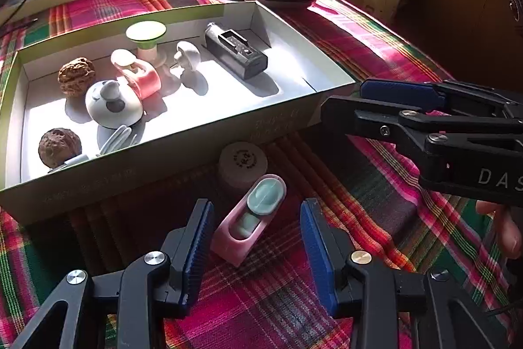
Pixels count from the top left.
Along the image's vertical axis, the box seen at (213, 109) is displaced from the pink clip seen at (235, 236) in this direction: up.
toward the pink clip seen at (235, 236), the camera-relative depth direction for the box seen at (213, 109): closer
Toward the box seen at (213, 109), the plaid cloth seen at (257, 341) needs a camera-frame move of 1 inch to the left, 5 inches up and 4 inches forward.
